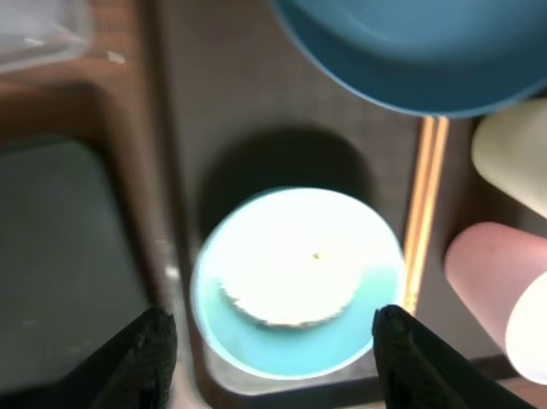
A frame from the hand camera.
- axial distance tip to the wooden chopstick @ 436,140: 18 cm
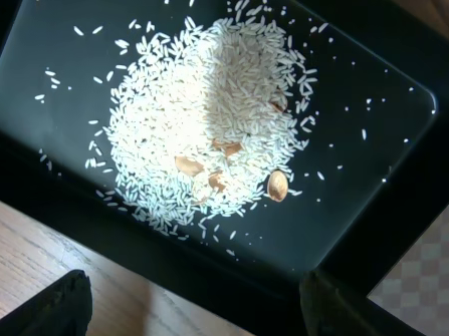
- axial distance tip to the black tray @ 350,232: 11 cm
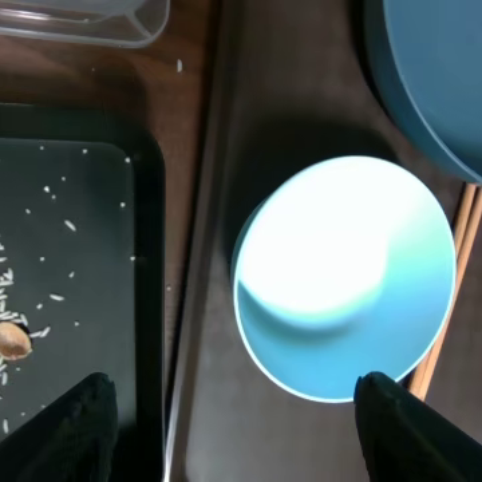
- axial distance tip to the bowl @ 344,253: 15 cm
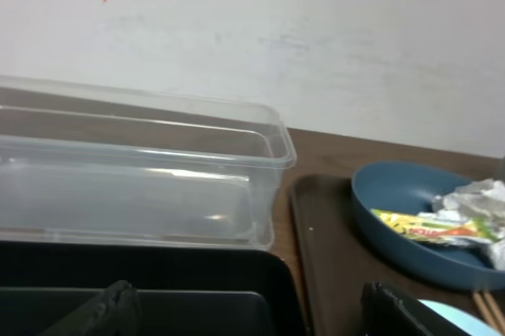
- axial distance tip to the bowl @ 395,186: 33 cm
